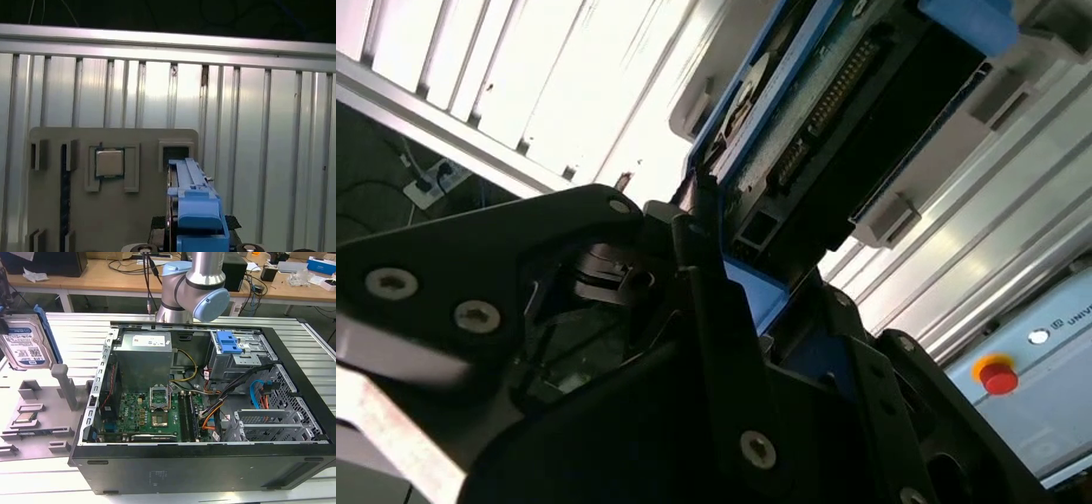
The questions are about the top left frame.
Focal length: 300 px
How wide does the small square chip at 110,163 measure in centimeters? 3.2
